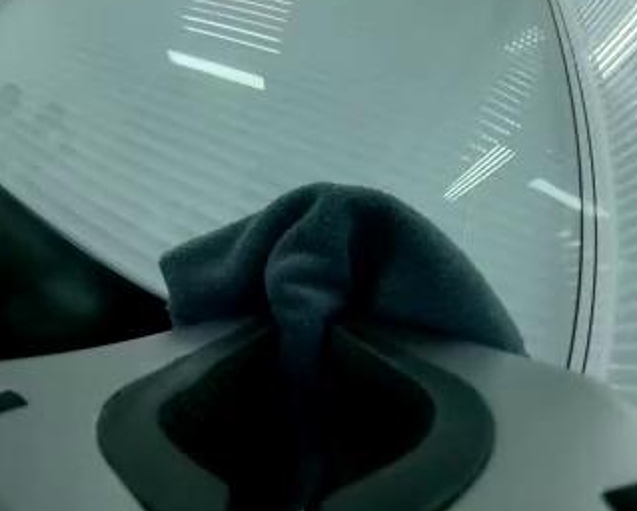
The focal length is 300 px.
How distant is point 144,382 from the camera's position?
0.061 m

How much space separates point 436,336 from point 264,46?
421 mm

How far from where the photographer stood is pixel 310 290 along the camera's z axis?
9.5 cm

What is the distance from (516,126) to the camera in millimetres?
357

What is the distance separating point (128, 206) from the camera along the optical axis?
30.4 cm

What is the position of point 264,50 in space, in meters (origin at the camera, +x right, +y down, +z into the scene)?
(-0.075, -0.279, 0.347)

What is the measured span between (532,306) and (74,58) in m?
0.730

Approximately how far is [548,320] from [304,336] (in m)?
0.354

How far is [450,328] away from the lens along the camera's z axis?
90 mm

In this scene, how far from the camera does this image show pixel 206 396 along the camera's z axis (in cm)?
7.3

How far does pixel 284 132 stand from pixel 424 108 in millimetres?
188

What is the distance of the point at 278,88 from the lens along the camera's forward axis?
0.339m

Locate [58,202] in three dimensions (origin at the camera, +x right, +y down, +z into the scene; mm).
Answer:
(-317, -44, 297)

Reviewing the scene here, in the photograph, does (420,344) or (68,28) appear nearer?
(420,344)

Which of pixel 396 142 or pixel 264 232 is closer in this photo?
pixel 264 232

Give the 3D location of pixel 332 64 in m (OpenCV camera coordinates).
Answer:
(0.022, -0.254, 0.351)

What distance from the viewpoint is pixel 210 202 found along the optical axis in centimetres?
31.2

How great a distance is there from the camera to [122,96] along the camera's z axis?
12.64 inches

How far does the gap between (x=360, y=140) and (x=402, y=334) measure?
293 mm

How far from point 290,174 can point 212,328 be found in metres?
0.257
